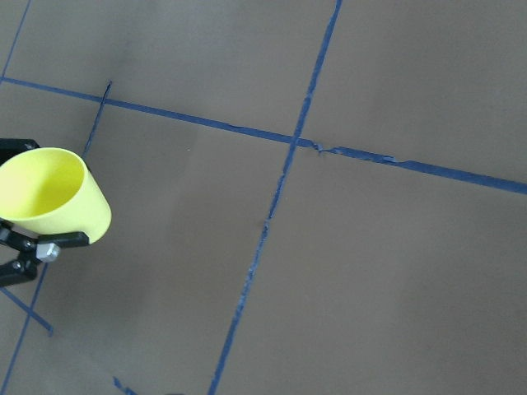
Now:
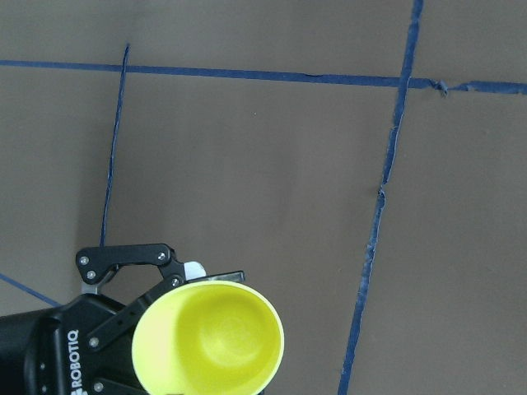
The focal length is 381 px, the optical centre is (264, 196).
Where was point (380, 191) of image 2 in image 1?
[265, 224]
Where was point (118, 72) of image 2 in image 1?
[99, 103]
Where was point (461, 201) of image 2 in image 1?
[320, 240]
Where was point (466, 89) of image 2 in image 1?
[335, 152]
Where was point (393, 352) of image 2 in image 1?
[253, 364]
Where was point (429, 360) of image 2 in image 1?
[278, 374]
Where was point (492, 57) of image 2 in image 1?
[356, 130]
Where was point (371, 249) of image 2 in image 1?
[251, 273]
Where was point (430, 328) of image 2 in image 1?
[283, 346]
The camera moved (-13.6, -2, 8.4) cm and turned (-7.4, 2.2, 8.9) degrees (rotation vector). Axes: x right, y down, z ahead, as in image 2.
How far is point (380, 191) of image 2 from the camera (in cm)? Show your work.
Same point in image 1: (265, 224)
Lens distortion: small
Without the rotation = (265, 224) rotated by (7.4, -2.2, -8.9) degrees = (251, 176)
Disparity in x = 251 − 380 = -129 px
Pixels from centre = 251 − 264 = -13 px
Depth = (focal length × move right − pixels from centre × move ahead) ÷ disparity = (381 × (-13.6) − (-13) × 8.4) ÷ (-129) = (-5181.6 − (-109.2)) ÷ (-129) = -5072.4 ÷ (-129) = 39.3 cm
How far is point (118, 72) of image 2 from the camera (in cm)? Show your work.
Same point in image 1: (99, 103)
Lens distortion: small
Without the rotation = (99, 103) rotated by (7.4, -2.2, -8.9) degrees = (58, 77)
Disparity in x = 58 − 118 = -60 px
Pixels from centre = 58 − 264 = -206 px
Depth = (focal length × move right − pixels from centre × move ahead) ÷ disparity = (381 × (-13.6) − (-206) × 8.4) ÷ (-60) = (-5181.6 − (-1730.4)) ÷ (-60) = -3451.2 ÷ (-60) = 57.5 cm
